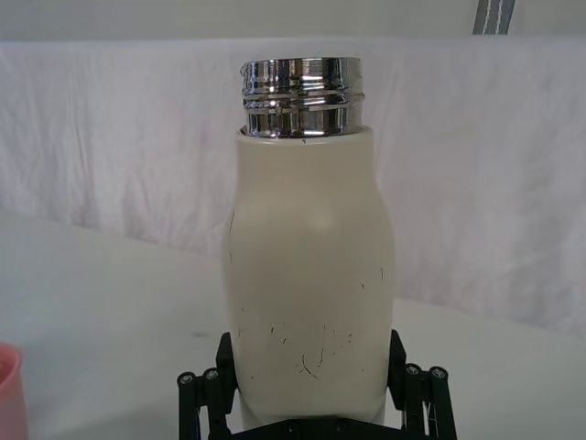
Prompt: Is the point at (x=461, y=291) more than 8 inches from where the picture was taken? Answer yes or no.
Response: Yes

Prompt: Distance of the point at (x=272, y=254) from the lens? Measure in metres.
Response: 0.115 metres

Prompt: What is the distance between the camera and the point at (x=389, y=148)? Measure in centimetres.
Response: 46.1 centimetres

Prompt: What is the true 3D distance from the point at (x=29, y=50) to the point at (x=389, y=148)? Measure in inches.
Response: 25.4 inches

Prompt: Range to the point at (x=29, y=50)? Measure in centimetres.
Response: 62.7 centimetres

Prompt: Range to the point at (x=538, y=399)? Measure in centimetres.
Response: 30.2 centimetres

